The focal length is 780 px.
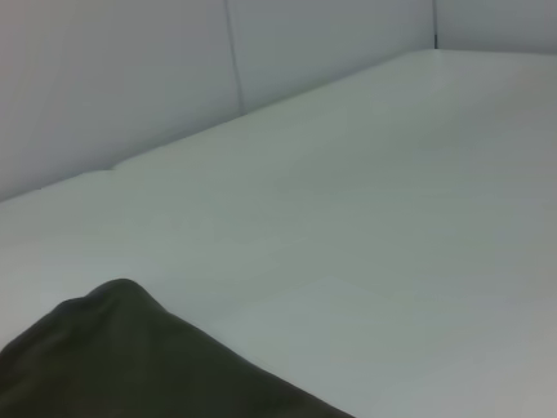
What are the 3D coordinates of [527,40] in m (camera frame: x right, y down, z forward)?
(0.361, -0.244, 1.154)

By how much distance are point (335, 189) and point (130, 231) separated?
205 mm

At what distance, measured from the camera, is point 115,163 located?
38.57 inches

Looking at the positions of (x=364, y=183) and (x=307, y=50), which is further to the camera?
(x=307, y=50)

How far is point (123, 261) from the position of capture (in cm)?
68.2

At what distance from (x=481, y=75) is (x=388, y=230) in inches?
19.74

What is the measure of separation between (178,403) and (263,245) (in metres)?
0.220

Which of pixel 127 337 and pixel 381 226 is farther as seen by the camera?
pixel 381 226

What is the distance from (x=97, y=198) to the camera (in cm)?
84.9

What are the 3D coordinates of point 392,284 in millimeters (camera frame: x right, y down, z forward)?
(84, 55, 575)

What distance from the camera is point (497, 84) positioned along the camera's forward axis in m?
1.034

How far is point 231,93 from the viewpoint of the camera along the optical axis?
1.079 meters

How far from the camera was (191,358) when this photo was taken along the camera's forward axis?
518 millimetres

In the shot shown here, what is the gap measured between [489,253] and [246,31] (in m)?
0.583

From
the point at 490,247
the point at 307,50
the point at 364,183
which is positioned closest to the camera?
the point at 490,247

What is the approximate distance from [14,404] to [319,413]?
200 mm

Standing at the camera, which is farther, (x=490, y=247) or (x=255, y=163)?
(x=255, y=163)

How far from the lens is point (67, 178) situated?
925mm

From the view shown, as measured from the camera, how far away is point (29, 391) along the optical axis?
508mm

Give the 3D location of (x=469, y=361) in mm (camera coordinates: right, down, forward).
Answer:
(115, 92, 474)

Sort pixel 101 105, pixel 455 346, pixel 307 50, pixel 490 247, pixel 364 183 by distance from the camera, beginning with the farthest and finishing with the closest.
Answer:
1. pixel 307 50
2. pixel 101 105
3. pixel 364 183
4. pixel 490 247
5. pixel 455 346

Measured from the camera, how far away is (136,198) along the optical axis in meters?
0.832

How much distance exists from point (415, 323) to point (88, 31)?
0.580 meters
